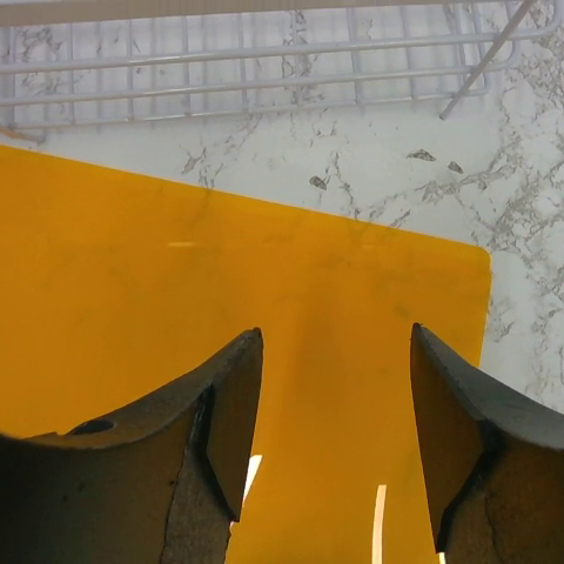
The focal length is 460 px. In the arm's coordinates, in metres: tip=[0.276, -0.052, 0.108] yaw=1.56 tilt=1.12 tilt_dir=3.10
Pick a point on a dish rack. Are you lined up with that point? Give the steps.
Dish rack: pixel (2, 73)
Going straight down, the gripper lands at: (326, 361)
Offset right in the image ≈ -0.175 m
Offset up in the image ≈ 0.149 m
Image right, in the arm's axes = (cos(yaw), sin(yaw)) = (cos(1.56), sin(1.56)) = (0.011, 1.000)
Image up, in the arm's axes = (-sin(yaw), cos(yaw)) = (-1.000, 0.011)
Move = offset right × image right + offset up × image up = -0.175 × (0.011, 1.000) + 0.149 × (-1.000, 0.011) = (-0.151, -0.173) m
Goal = tip + move = (0.276, -0.052) + (-0.151, -0.173) = (0.125, -0.225) m
Distance to move = √((-0.151)² + (-0.173)²) = 0.230 m
Lined up (within 0.02 m)? 0.230 ≥ 0.02, so no
